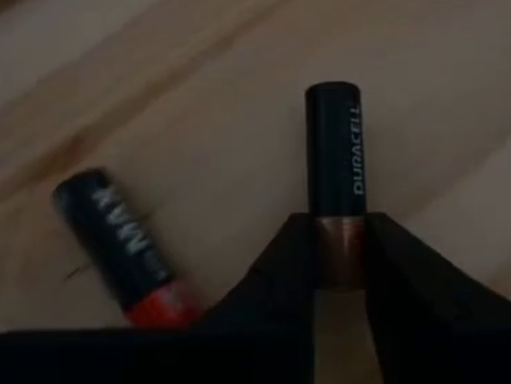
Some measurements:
Is the strip of image to the left of the copper-topped battery @ <333, 109> narrower than the strip to its right?
Answer:
no
If a wiper moved leftward across the whole photo, which would it pass later, the copper-topped battery @ <333, 109> or the dark battery @ <151, 294>?
Answer:
the dark battery
Suppose a robot must pull the dark battery @ <151, 294>, not push it, so it lines up with the image centre. Which side of the dark battery @ <151, 294> should the gripper hold, right or left?
Answer:
right
